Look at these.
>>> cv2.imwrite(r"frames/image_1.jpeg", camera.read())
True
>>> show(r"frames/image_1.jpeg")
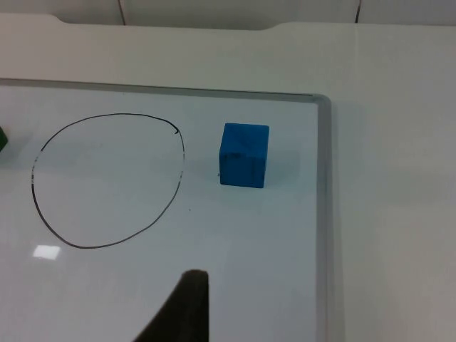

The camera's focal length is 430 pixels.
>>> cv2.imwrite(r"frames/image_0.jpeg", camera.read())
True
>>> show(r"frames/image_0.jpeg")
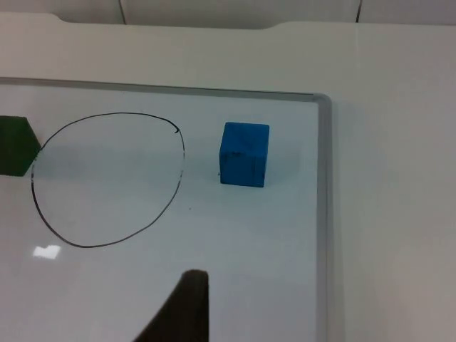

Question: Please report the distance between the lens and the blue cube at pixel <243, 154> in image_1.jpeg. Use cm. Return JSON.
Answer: {"value_cm": 44.2}

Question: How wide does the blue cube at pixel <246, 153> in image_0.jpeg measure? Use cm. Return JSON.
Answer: {"value_cm": 4.9}

